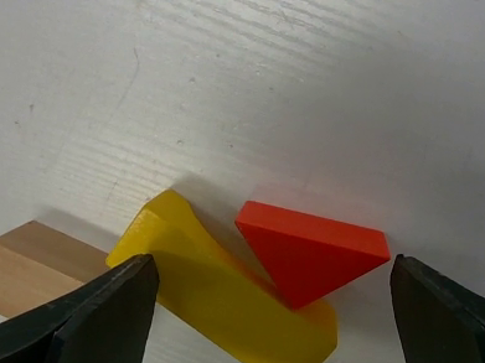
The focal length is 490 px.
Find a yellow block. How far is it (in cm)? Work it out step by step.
Location: (232, 306)
Edge pixels: (133, 222), (322, 361)
Size in pixels = sqrt((322 - 133)**2 + (361 - 222)**2) = 235 px
Actual size ~ 7.4 cm
Depth = focal length * actual size / size in pixels = 490 * 7.4 / 235 = 15.4 cm
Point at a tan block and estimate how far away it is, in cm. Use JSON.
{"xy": [34, 263], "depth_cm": 15.8}
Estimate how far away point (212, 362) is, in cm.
18.7
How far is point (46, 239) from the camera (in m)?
0.171
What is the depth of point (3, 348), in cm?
7.7
